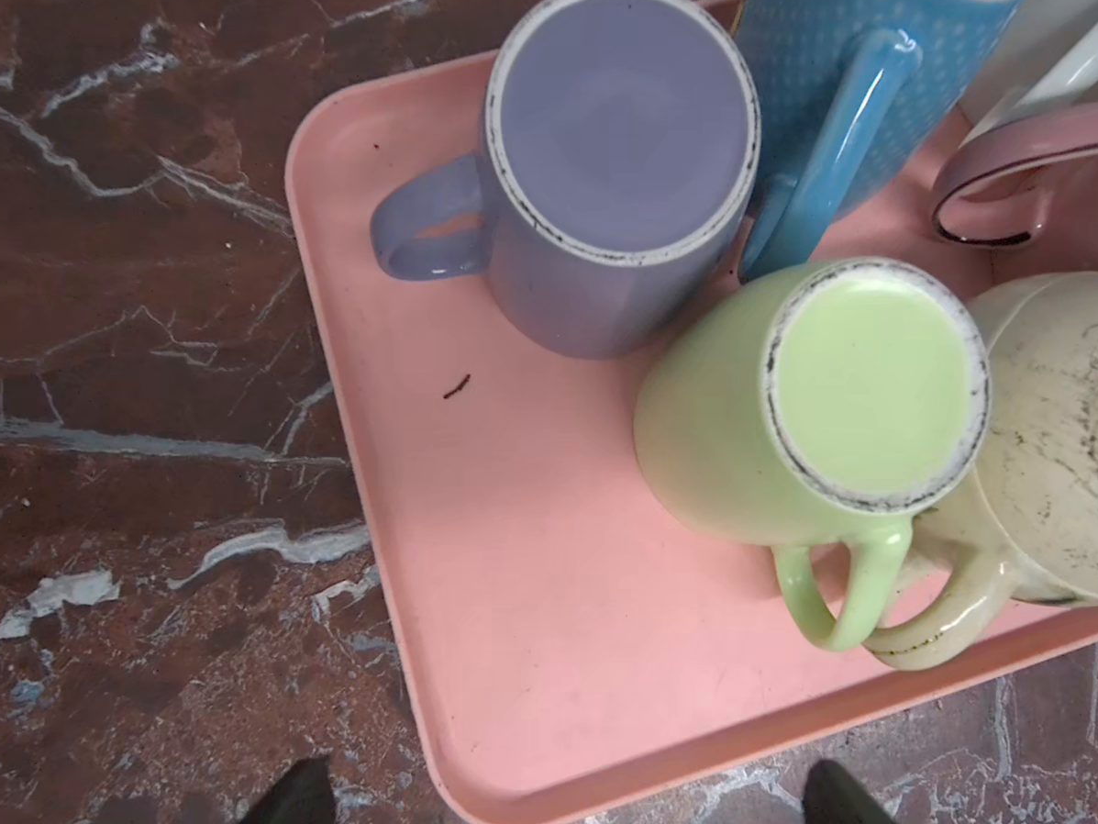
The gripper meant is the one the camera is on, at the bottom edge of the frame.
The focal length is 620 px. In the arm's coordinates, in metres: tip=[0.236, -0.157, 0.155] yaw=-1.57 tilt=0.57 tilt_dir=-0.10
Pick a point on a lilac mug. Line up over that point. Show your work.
Lilac mug: at (615, 157)
Going straight down, the gripper lands at: (544, 629)
Offset right in the picture ≈ 0.016 m
Offset up in the picture ≈ 0.129 m
Picture right, in the arm's axes = (cos(yaw), sin(yaw)) = (cos(-1.57), sin(-1.57)) = (0.001, -1.000)
Picture up, in the arm's axes = (-sin(yaw), cos(yaw)) = (1.000, 0.001)
Move = offset right · picture right + offset up · picture up = 0.016 · (0.001, -1.000) + 0.129 · (1.000, 0.001) = (0.129, -0.016) m
New position = tip + move = (0.236, -0.157) + (0.129, -0.016) = (0.365, -0.173) m
Length of the move = √(0.129² + (-0.016)²) = 0.130 m
Lined up to begin with (within 0.02 m)? 0.130 ≥ 0.02, so no
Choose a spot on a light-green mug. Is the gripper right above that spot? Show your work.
Light-green mug: at (824, 405)
Going straight down, the gripper lands at: (544, 629)
Offset right in the picture ≈ 0.063 m
Offset up in the picture ≈ 0.065 m
Picture right, in the arm's axes = (cos(yaw), sin(yaw)) = (cos(-1.57), sin(-1.57)) = (0.001, -1.000)
Picture up, in the arm's axes = (-sin(yaw), cos(yaw)) = (1.000, 0.001)
Move = offset right · picture right + offset up · picture up = 0.063 · (0.001, -1.000) + 0.065 · (1.000, 0.001) = (0.065, -0.063) m
New position = tip + move = (0.236, -0.157) + (0.065, -0.063) = (0.301, -0.220) m
Length of the move = √(0.065² + (-0.063)²) = 0.091 m
Lined up (within 0.02 m)? 0.091 ≥ 0.02, so no
